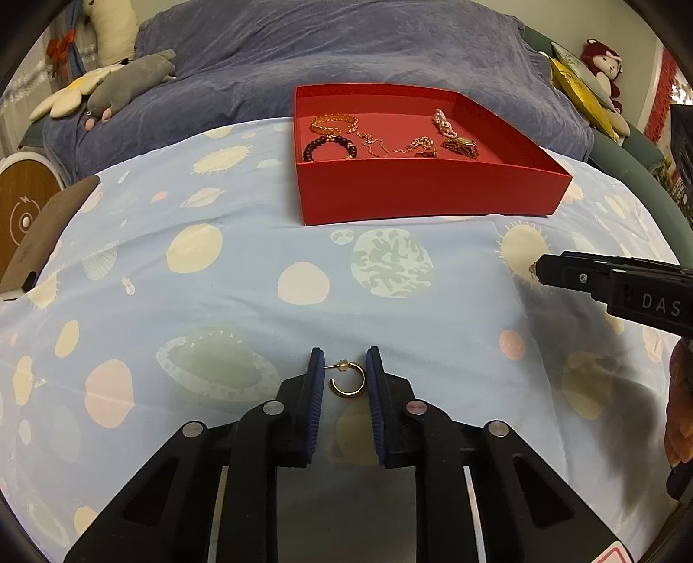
### I want to know how far pixel [426, 254] is from the camera.
1. 8.5 cm
2. 16.9 cm
2

### Say whether pixel [568, 218] is located less than 49 cm from the camera that shot this.
1. Yes
2. No
1

### Is pixel [265, 406] or is pixel [534, 341] the farther one from the camera?
1. pixel [265, 406]
2. pixel [534, 341]
2

### what's the real distance pixel [265, 406] to pixel [137, 353]
1. 10.7 cm
2. 23.3 cm
1

### How much distance separates the camera from pixel [137, 353]?
1. 5.5 cm
2. 1.2 cm
3. 2.5 cm
4. 12.0 cm
4

